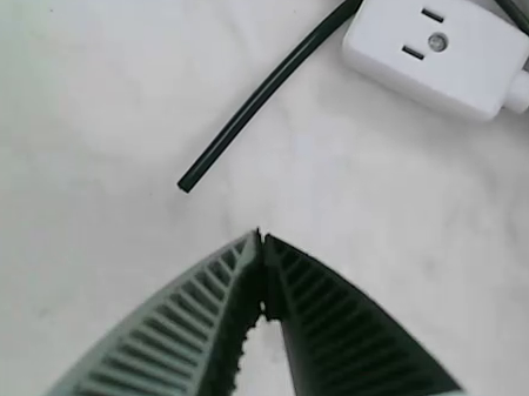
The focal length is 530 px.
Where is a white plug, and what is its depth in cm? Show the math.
Location: (426, 41)
Edges: (422, 102), (472, 2)
Size in pixels = sqrt((472 - 422)^2 + (102 - 2)^2) = 112 px
Real size ≈ 2.9 cm
Distance from the camera = focal length * real size / size in pixels = 530 * 2.9 / 112 = 13.7 cm
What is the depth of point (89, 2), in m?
0.167
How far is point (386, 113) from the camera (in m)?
0.154
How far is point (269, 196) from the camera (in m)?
0.162
